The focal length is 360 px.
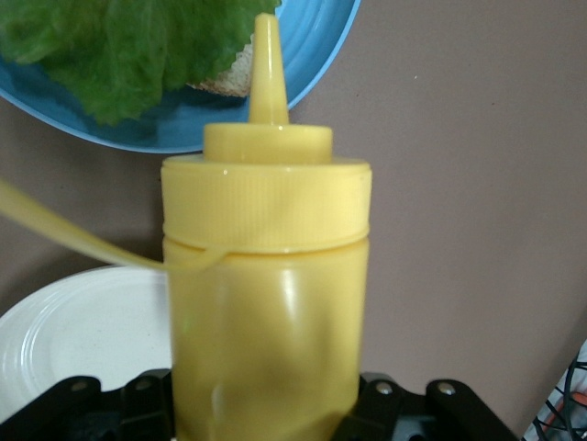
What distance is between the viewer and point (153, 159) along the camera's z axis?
0.207 meters

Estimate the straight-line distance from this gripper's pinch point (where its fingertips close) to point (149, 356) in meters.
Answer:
0.142

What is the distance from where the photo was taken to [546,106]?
0.255 m

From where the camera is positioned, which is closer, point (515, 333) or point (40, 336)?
point (40, 336)

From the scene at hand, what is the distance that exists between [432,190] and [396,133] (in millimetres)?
56

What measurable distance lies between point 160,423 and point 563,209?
34.7cm

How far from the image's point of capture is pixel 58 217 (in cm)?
20.6

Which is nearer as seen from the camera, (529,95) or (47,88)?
(47,88)

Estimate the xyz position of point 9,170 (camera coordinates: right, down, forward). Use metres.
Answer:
(-0.156, -0.028, 0.191)

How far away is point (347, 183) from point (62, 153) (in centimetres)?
18.1

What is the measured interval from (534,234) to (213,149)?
325 millimetres

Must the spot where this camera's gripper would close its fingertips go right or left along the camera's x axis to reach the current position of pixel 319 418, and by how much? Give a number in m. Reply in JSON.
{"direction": "right", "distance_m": 0.017}

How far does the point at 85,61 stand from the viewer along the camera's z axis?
0.505ft

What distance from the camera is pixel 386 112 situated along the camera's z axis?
0.228 meters

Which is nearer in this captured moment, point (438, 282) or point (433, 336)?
point (438, 282)

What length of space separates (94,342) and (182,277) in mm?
213

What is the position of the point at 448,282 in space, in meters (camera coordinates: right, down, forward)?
(0.134, 0.053, 0.309)

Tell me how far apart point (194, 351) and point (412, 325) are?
28.0 cm

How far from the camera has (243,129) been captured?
2.89 inches

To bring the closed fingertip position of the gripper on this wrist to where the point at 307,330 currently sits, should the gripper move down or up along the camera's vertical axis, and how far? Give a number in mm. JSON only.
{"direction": "up", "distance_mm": 36}

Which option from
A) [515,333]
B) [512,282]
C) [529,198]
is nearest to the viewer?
[529,198]

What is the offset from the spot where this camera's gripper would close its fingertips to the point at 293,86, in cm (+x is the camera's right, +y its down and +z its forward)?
(0.9, -13.1, 2.4)

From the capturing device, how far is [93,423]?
0.316 feet

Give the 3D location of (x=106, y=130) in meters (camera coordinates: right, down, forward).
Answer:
(-0.093, -0.045, 0.174)

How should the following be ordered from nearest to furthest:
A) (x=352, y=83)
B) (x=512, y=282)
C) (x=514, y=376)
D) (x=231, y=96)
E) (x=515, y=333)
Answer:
(x=231, y=96) < (x=352, y=83) < (x=512, y=282) < (x=515, y=333) < (x=514, y=376)

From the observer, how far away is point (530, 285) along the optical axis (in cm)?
33.7

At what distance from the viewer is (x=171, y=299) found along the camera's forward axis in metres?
0.084
